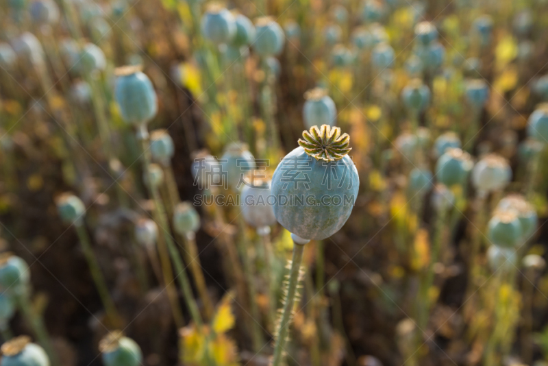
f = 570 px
| camera-nearest of the poppy seed pod @ (316,184) and the blurred seed pod @ (135,96) | the poppy seed pod |
| camera depth of the ridged pod crown @ (325,143) | 259 millimetres |
| the yellow leaf @ (224,315) observed depth | 490 millimetres |
| the blurred seed pod @ (135,96) estimated length | 44 millimetres |
| the blurred seed pod @ (135,96) width estimate | 30 millimetres |
| grip width for the poppy seed pod @ (316,184) | 41 millimetres |
| Euclidean the ridged pod crown @ (325,143)–the poppy seed pod @ (316,184) | 23 millimetres |
| the ridged pod crown @ (325,143) estimated length | 24 millimetres |
